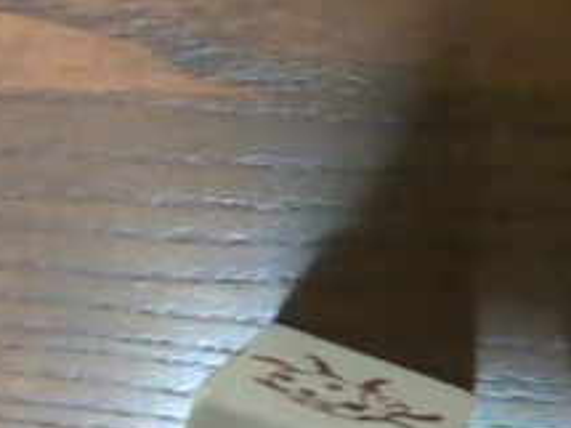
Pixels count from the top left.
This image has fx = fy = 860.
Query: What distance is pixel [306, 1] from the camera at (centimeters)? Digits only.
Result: 11.8
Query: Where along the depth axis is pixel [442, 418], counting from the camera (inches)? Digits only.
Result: 4.1
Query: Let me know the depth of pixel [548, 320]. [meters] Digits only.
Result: 0.113
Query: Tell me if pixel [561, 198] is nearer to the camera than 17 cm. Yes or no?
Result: Yes
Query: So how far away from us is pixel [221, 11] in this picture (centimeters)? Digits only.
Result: 12.1
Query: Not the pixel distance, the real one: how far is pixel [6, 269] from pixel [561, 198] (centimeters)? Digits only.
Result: 8.3
